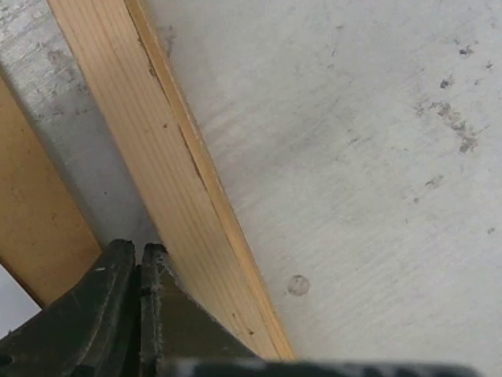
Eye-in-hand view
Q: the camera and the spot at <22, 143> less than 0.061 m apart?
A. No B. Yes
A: A
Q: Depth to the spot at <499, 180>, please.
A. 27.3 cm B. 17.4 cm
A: B
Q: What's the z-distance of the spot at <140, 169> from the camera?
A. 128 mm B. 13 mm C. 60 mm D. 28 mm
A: A
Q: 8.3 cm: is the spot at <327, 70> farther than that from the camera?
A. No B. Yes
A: B
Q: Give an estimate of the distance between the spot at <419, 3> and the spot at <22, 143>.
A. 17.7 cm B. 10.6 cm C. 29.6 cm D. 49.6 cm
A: B
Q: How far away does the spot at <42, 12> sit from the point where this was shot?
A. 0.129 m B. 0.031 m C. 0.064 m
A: A
